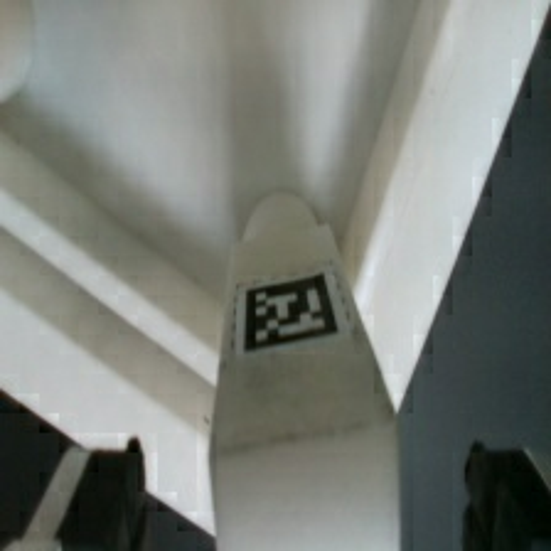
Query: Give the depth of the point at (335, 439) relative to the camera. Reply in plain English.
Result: From where the picture was taken, the point at (335, 439) is about 6.3 centimetres away.
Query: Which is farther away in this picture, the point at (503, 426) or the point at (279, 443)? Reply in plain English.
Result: Between the point at (503, 426) and the point at (279, 443), the object deeper in the scene is the point at (503, 426).
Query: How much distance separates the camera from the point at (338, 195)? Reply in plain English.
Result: The estimated depth of the point at (338, 195) from the camera is 15.3 centimetres.
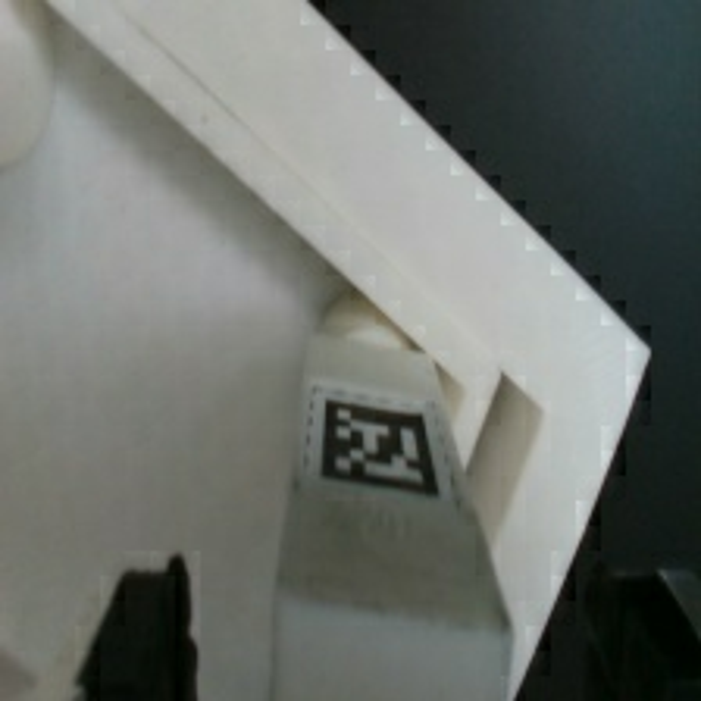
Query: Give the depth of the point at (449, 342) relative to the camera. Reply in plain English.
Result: From where the picture was taken, the point at (449, 342) is about 12.5 centimetres away.
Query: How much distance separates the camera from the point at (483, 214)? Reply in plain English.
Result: The estimated depth of the point at (483, 214) from the camera is 12.0 centimetres.
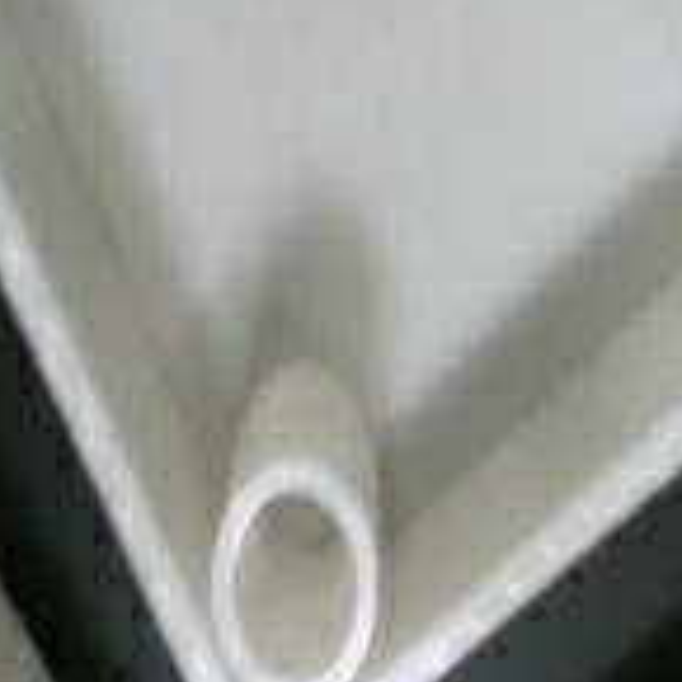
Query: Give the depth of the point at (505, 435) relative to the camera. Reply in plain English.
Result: From where the picture was taken, the point at (505, 435) is about 16.7 centimetres away.
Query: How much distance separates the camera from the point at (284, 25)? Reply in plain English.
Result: The estimated depth of the point at (284, 25) from the camera is 15.1 centimetres.
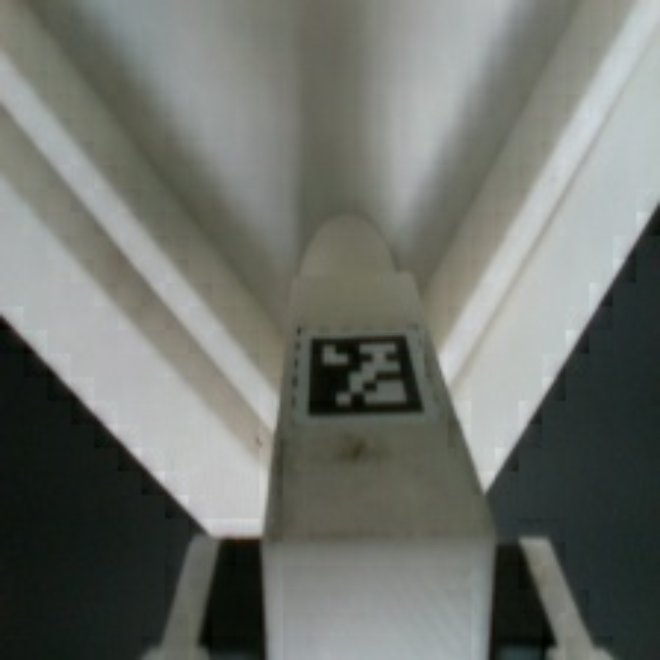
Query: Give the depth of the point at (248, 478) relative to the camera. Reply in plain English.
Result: From where the picture was taken, the point at (248, 478) is about 13.3 centimetres away.
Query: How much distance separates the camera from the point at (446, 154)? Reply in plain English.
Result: The estimated depth of the point at (446, 154) from the camera is 14.7 centimetres.
